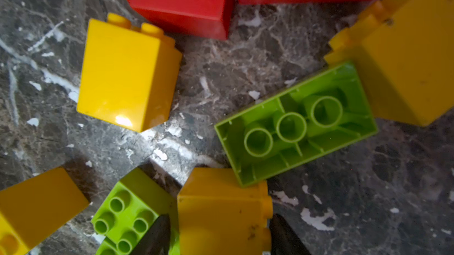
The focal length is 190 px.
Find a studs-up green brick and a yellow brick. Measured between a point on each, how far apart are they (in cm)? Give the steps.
Studs-up green brick: pixel (124, 213), depth ~ 10.3 cm
Yellow brick: pixel (222, 236), depth ~ 8.4 cm
Gap across the image ~ 5.4 cm
Depth gap = 10.3 - 8.4 = 1.9 cm
Distance = sqrt(gap across the image**2 + depth gap**2) = sqrt(5.4**2 + 1.9**2) = 5.7 cm
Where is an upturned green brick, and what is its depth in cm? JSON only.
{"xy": [296, 124], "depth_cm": 8.7}
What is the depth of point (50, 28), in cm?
11.3
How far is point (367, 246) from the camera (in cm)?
10.9
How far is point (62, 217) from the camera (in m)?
0.109
